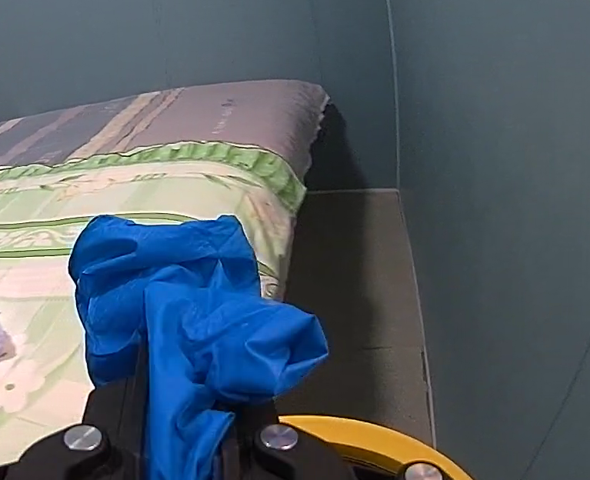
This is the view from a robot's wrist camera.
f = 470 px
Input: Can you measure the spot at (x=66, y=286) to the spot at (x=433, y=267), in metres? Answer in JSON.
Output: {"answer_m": 0.834}
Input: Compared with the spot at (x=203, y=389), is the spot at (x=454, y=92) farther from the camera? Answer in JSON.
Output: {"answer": true}
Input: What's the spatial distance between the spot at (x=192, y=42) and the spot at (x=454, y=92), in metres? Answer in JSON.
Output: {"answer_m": 1.196}
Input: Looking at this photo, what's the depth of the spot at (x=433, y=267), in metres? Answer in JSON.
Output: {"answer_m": 1.093}
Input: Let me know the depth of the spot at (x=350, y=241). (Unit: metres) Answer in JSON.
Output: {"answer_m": 1.581}
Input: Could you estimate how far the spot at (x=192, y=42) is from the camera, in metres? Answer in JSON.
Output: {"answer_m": 1.647}
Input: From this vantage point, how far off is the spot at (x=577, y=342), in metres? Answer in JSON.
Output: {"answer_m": 0.333}
